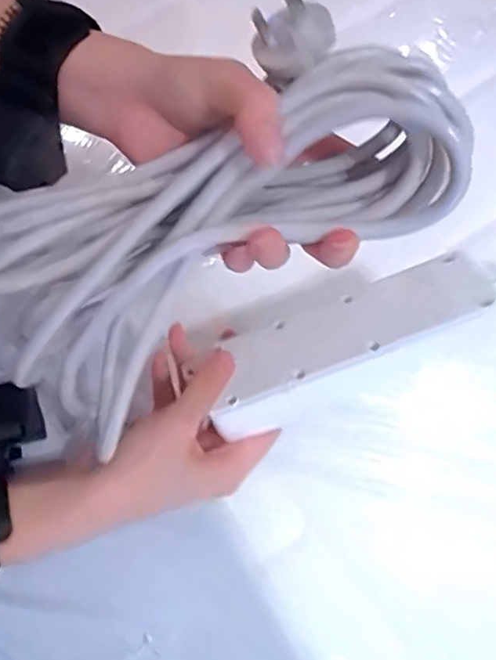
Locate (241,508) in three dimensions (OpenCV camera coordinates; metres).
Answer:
(-0.007, 0.116, 0.437)

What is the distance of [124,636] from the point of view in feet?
1.177

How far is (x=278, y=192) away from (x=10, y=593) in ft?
0.888

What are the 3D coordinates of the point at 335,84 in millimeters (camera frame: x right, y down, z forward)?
(34, -97, 234)

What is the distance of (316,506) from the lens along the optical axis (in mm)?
443

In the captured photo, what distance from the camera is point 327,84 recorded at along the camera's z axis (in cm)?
23.5

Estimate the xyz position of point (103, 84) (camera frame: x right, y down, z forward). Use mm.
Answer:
(-69, -116, 271)

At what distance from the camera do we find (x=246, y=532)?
1.424 ft

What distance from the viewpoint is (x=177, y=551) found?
1.243 feet

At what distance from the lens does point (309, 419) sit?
0.442m

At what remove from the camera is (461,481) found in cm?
45.8

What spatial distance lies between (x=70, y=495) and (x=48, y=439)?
6.5 centimetres

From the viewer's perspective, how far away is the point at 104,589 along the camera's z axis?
362 mm

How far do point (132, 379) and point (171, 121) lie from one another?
0.423 ft

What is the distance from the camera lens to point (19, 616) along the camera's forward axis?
0.362 meters

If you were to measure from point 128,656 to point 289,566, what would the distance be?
12.2cm
